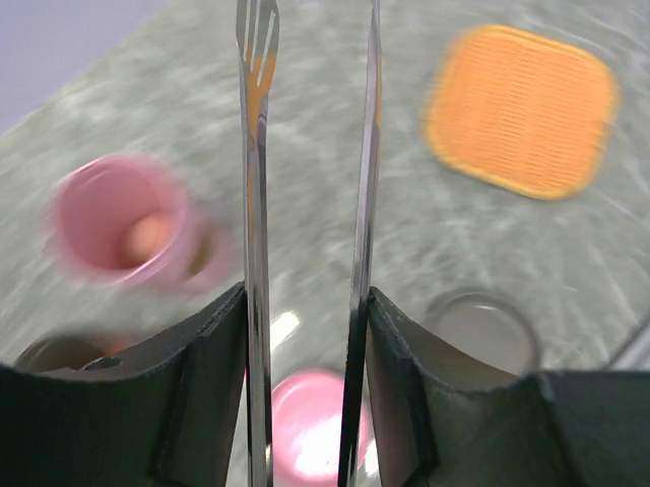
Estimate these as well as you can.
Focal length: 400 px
Q: Camera-to-pixel [331, 306] range?
A. 44.2 cm
B. 81.3 cm
A: A
Q: Let me know the depth of pixel [400, 126].
A. 48.6 cm
B. 22.3 cm
A: A
Q: Pixel [565, 350] — depth?
A. 42.1 cm
B. 67.7 cm
A: A
Q: For this image, determine the depth of pixel [473, 354].
A. 73.6 cm
B. 41.6 cm
A: B
Q: Of pixel [541, 273] and pixel [505, 403], which has the smaller depth?
A. pixel [505, 403]
B. pixel [541, 273]
A: A
Q: Based on this photo, what's the distance between pixel [473, 354] and pixel [331, 306]?
A. 15.8 cm
B. 6.7 cm
C. 10.3 cm
D. 4.4 cm
A: A
Q: Depth reading at pixel [602, 95]?
A. 27.2 cm
B. 46.2 cm
A: B
